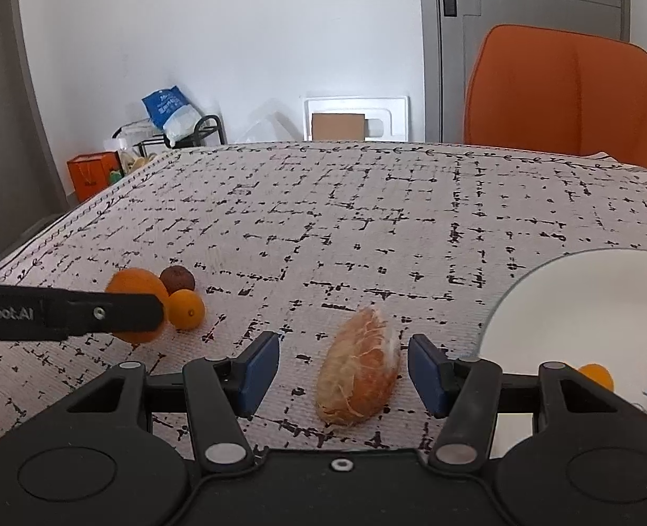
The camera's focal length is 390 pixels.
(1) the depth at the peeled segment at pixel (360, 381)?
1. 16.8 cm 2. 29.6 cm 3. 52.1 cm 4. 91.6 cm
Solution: 1.
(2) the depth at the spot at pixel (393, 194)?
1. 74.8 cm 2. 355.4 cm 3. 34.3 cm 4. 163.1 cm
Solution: 3.
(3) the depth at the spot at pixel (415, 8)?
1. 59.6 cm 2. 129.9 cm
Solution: 2.
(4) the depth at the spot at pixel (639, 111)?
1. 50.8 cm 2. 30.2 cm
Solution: 1.
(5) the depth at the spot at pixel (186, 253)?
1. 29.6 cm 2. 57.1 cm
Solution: 1.
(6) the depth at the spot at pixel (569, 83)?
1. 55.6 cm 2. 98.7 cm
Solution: 1.
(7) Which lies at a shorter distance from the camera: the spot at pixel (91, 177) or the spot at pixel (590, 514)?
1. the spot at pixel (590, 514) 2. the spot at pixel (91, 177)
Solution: 1.
